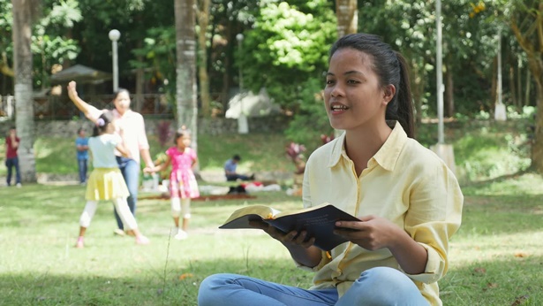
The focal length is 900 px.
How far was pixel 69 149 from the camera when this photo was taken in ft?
115

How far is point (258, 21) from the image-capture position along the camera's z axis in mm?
37562

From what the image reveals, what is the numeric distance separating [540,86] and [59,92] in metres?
31.1

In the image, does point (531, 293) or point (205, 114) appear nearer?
point (531, 293)

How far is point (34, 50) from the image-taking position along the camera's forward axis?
123ft

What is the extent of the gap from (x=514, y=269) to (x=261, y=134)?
3048 cm

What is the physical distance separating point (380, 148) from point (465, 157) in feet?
88.5

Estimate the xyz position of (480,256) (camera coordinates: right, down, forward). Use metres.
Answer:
(2.01, 0.99, 8.58)

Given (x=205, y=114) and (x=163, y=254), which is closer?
(x=163, y=254)

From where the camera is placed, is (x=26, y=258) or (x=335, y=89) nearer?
(x=335, y=89)

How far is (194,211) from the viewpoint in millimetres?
15641

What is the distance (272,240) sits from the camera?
34.9 feet

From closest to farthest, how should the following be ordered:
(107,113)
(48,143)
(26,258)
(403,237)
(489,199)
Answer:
(403,237)
(26,258)
(107,113)
(489,199)
(48,143)

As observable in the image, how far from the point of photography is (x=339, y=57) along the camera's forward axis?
3693 millimetres

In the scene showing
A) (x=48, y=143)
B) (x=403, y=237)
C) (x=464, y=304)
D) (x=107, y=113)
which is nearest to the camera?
(x=403, y=237)

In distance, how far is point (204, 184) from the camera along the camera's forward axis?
24.4m

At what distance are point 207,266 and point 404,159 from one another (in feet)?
15.8

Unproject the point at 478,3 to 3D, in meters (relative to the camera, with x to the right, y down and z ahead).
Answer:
(4.60, -3.30, 19.84)

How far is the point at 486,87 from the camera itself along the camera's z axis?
44.6m

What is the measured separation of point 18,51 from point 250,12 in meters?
14.6

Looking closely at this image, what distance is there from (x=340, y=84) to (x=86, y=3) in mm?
36438

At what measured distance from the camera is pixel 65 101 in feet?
135

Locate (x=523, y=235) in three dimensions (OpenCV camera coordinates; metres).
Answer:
(2.97, 0.97, 10.55)
